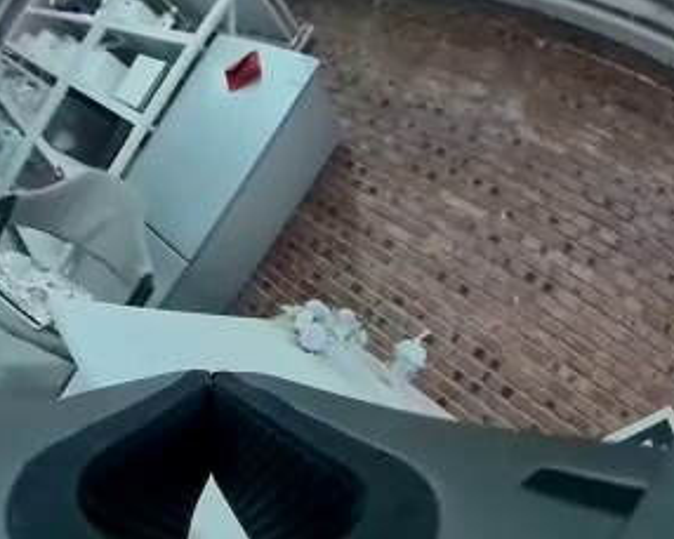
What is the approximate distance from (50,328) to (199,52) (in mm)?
1281

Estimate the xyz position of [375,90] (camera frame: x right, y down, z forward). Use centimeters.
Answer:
(23.8, -88.5, 172.1)

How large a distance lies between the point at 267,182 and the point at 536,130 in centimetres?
120.5

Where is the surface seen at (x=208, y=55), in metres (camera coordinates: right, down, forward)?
(-0.483, -0.886, 1.230)

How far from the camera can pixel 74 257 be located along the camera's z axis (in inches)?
49.87

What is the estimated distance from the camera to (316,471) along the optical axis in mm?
82

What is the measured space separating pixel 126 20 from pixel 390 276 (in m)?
1.92

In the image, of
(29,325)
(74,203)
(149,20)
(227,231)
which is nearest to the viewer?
(29,325)

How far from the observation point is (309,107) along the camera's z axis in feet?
4.11

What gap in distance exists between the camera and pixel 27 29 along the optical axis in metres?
2.00

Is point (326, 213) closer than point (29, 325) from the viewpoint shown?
No

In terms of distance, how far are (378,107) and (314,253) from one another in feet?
2.59

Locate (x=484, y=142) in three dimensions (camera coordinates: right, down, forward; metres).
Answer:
(0.676, -0.531, 1.576)

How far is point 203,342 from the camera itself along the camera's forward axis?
0.56m

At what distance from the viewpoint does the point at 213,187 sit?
3.823 feet

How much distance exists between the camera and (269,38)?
1774mm

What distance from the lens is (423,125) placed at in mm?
1648

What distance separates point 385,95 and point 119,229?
1.41m

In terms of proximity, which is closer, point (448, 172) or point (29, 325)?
point (29, 325)

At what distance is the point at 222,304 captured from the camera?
1.61 m

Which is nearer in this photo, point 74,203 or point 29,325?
point 29,325

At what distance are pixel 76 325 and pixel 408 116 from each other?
1.68m

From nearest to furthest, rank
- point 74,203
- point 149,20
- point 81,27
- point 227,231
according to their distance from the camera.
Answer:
point 74,203, point 227,231, point 149,20, point 81,27
